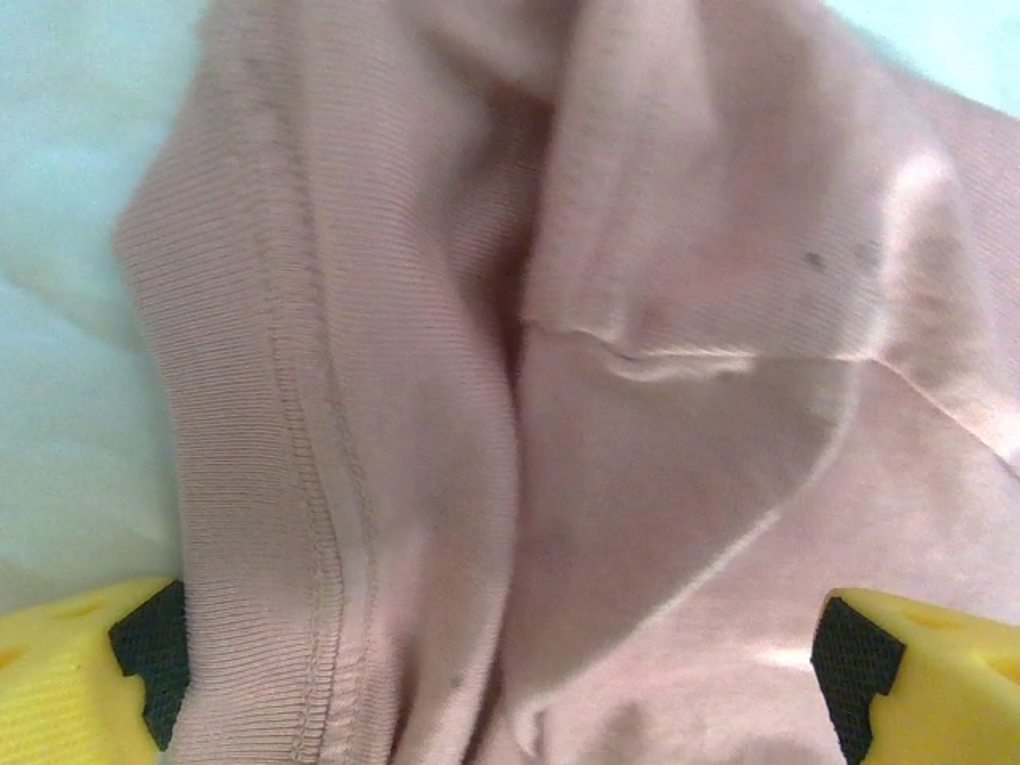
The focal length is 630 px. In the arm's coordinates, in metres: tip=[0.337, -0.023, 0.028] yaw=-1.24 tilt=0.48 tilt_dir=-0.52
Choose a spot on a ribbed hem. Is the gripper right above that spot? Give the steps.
Ribbed hem: pixel (303, 478)
Going straight down, the gripper lands at: (490, 597)
Offset right in the image ≈ -0.027 m
Offset up in the image ≈ 0.021 m
Image right, in the arm's axes = (cos(yaw), sin(yaw)) = (cos(-1.24), sin(-1.24)) = (0.325, -0.946)
Image up, in the arm's axes = (-sin(yaw), cos(yaw)) = (0.946, 0.325)
Move = offset right * image right + offset up * image up = -0.027 * (0.325, -0.946) + 0.021 * (0.946, 0.325) = (0.011, 0.032) m
Target = tip + move = (0.337, -0.023) + (0.011, 0.032) = (0.348, 0.009) m
Length of the move = sqrt(0.011^2 + 0.032^2) = 0.034 m
Lined up (within 0.02 m)? 0.034 >= 0.02, so no
